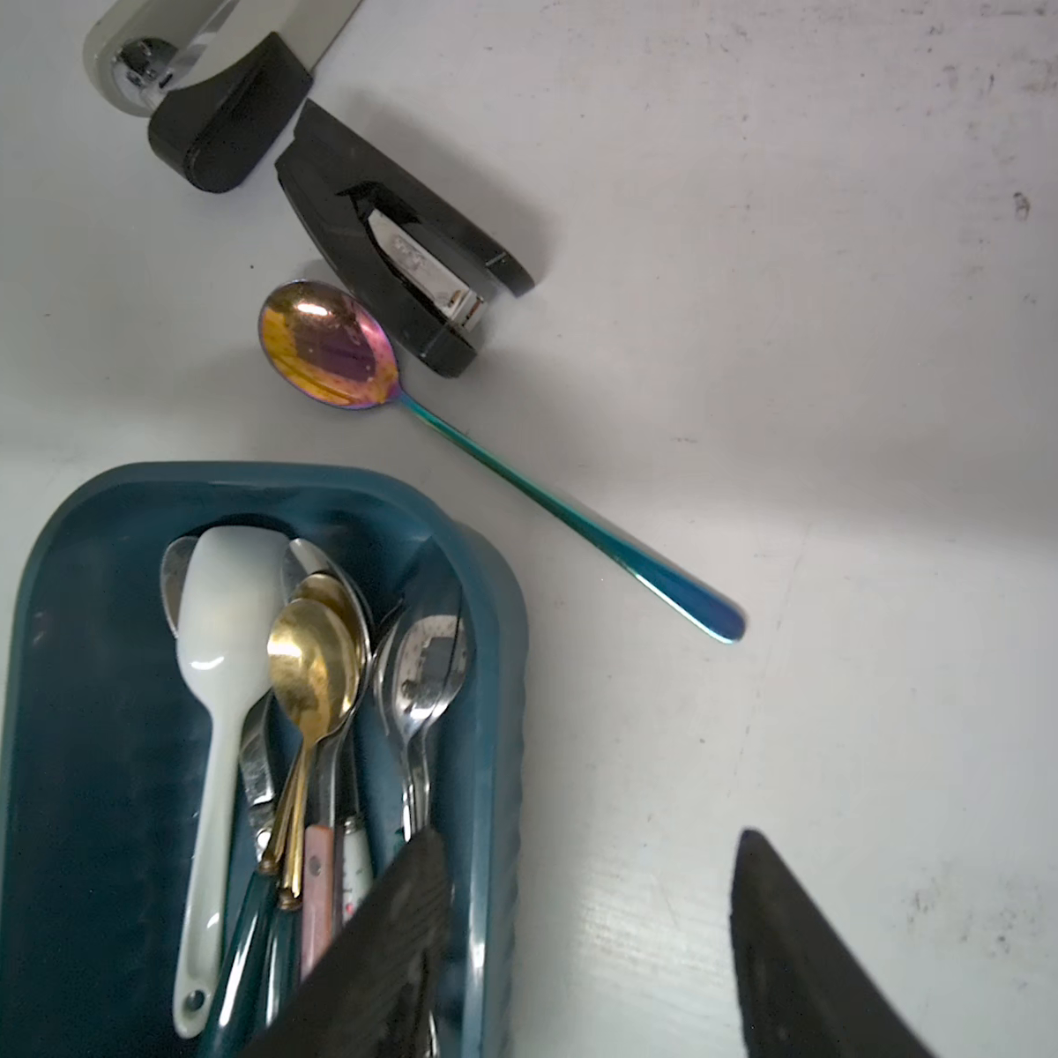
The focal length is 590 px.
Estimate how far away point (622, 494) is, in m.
0.210
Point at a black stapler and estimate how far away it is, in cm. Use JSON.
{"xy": [400, 240], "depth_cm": 20.9}
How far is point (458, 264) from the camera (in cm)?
22.1
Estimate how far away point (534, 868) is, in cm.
21.2
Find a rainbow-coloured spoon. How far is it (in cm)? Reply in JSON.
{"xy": [326, 344], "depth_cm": 21.9}
